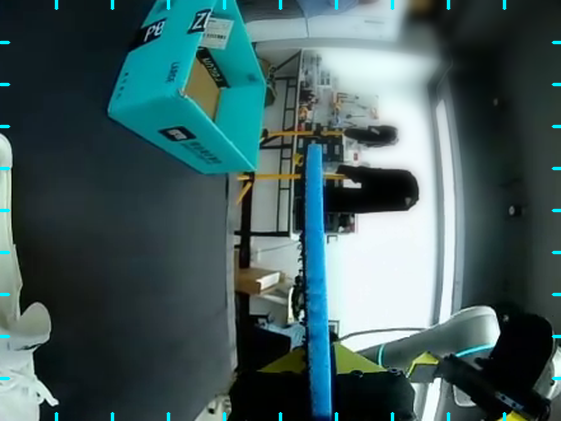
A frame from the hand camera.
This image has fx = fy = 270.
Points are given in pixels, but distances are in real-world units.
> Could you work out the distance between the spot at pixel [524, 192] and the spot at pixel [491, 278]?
3.6 ft
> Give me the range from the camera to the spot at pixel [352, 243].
10.0 ft
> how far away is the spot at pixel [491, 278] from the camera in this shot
7.7 ft
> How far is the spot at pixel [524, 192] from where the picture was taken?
6.9 ft
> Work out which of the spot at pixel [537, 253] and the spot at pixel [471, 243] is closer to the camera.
The spot at pixel [537, 253]
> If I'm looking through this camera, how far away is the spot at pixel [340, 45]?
9.3 ft
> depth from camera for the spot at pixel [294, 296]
8.4 ft
